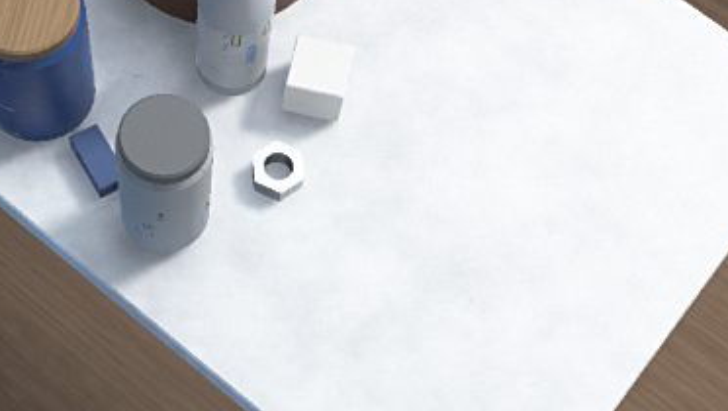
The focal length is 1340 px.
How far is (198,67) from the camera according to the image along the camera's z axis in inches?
42.53

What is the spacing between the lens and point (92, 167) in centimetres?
103.2

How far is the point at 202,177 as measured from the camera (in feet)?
3.031

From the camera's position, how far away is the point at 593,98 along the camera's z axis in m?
1.133

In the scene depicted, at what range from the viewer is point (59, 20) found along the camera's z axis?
930 mm

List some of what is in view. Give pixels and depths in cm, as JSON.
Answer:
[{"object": "block", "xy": [96, 159], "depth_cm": 103.5}, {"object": "jar", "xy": [30, 45], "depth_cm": 92.0}, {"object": "bottle", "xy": [235, 18], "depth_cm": 97.6}]
